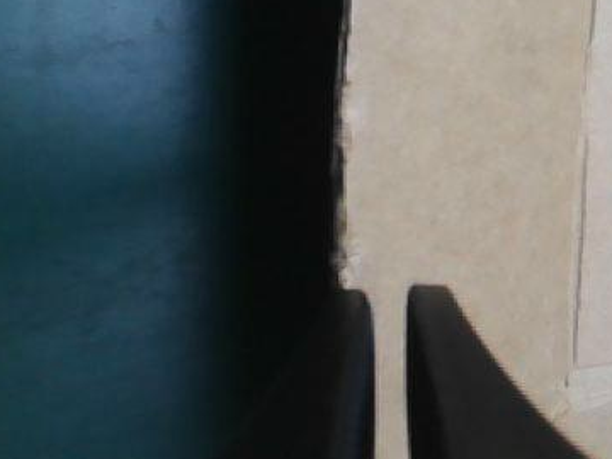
If I'm looking through this camera, how far away is point <16, 162>?

16.5cm

is point <599, 252> further away than 37cm from cam
Answer yes or no.

no

Along the viewing direction, how far away is point <172, 153>?

17.7cm

Along the viewing direction, how far away is point <43, 300>?

17.4cm

